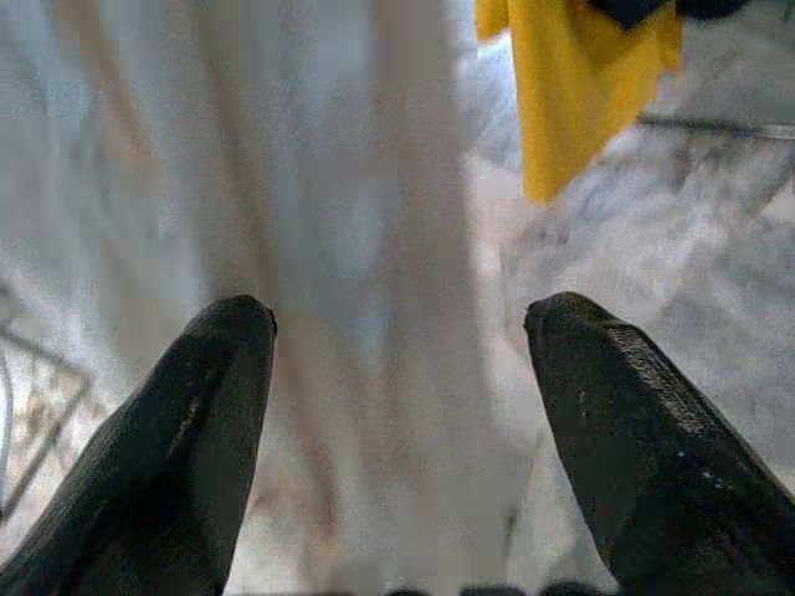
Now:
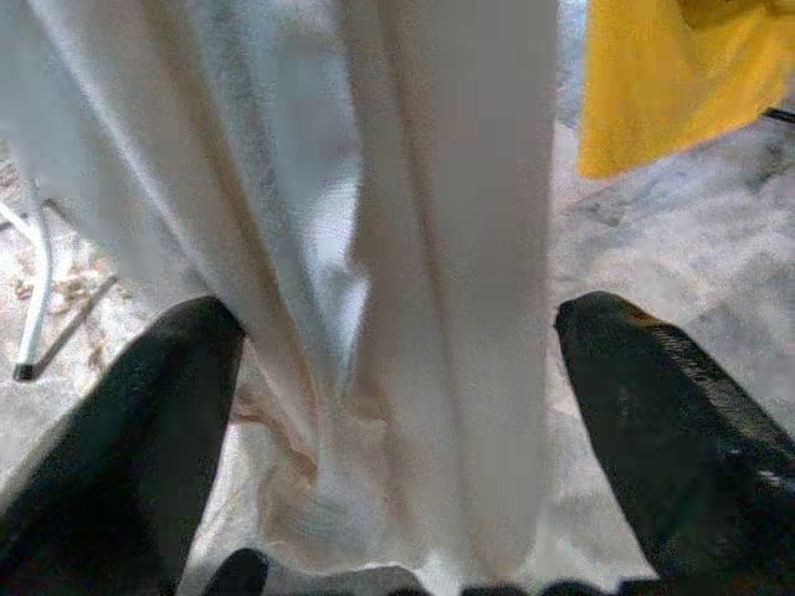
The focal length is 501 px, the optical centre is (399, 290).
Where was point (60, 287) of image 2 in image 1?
[21, 415]
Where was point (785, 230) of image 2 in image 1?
[713, 219]
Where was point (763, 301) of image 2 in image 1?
[713, 285]
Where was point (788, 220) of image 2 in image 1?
[712, 210]
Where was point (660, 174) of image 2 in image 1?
[591, 189]
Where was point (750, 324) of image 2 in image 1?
[708, 308]
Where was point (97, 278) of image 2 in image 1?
[62, 397]
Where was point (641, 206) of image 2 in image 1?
[583, 221]
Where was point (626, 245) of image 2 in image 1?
[579, 258]
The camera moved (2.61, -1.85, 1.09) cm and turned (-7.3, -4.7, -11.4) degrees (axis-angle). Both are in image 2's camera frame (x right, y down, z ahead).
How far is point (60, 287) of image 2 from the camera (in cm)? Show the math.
In image 1: (21, 415)
Lens distortion: small
With the camera's turn undone = (21, 415) rotated by (7.3, 4.7, 11.4) degrees = (77, 277)
Parallax in x = 77 - 60 = 17 px
Pixels from centre = 77 - 399 = -322 px
Depth = (focal length * move right - pixels from centre * move ahead) / parallax = (501 * 2.61 - (-322) * 1.09) / 17 = (1307.61 - (-350.98)) / 17 = 1658.59 / 17 = 97.6 cm
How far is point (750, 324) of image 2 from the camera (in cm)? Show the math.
In image 1: (708, 308)
Lens distortion: small
With the camera's turn undone = (708, 308) rotated by (7.3, 4.7, 11.4) degrees = (762, 312)
Parallax in x = 762 - 750 = 12 px
Pixels from centre = 762 - 399 = 363 px
Depth = (focal length * move right - pixels from centre * move ahead) / parallax = (501 * 2.61 - 363 * 1.09) / 12 = (1307.61 - 395.67) / 12 = 911.94 / 12 = 76.0 cm
